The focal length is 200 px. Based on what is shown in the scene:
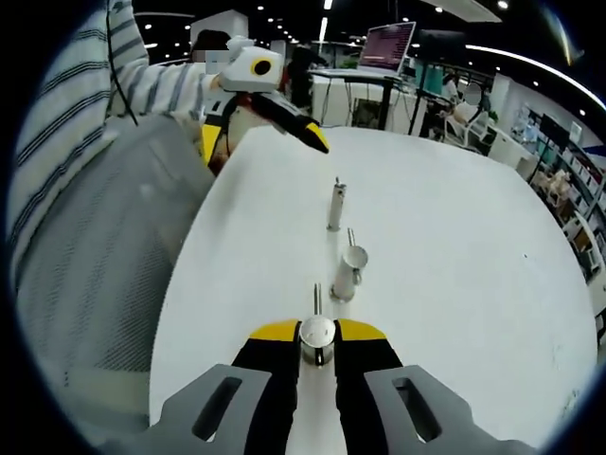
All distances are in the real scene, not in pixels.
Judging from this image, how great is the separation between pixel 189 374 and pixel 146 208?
0.216 meters

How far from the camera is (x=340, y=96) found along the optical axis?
161.3 cm

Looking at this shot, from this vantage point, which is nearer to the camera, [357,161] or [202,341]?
[202,341]

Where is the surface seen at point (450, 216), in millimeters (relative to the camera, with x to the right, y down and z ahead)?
(230, -25, 279)

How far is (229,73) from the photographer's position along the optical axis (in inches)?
6.78

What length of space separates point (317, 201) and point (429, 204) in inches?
7.49

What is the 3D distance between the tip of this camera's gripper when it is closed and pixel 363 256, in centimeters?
5.7

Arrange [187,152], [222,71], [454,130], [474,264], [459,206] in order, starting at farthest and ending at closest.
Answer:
1. [454,130]
2. [459,206]
3. [187,152]
4. [474,264]
5. [222,71]

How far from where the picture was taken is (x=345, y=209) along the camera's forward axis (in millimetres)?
274

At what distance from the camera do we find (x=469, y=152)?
21.60 inches

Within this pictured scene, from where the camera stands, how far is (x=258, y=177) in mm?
321

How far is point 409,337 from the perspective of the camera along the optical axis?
0.515 ft

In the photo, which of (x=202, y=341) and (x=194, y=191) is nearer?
(x=202, y=341)

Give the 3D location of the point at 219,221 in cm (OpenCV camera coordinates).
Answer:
(-12.6, -1.3, 25.0)

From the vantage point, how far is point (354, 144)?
43.5cm

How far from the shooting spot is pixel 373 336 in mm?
81

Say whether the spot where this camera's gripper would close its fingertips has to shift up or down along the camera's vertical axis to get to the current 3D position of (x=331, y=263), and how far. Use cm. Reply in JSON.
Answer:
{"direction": "up", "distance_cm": 2.8}

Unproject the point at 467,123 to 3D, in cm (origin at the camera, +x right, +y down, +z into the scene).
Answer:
(170.2, -118.6, 147.6)

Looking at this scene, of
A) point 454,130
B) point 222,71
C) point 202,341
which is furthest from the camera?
point 454,130

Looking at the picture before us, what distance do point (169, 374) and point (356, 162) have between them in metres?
0.434

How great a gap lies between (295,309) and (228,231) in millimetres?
131

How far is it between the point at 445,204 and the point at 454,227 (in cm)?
6.0

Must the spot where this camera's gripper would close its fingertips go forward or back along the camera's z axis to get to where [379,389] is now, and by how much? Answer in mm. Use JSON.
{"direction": "back", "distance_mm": 80}

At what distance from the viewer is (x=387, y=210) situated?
27.8 cm

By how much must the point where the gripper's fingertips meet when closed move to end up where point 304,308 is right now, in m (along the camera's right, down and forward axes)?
(-0.012, 0.010, 0.053)

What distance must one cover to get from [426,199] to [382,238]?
142 millimetres

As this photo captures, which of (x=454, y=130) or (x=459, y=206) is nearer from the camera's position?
(x=459, y=206)
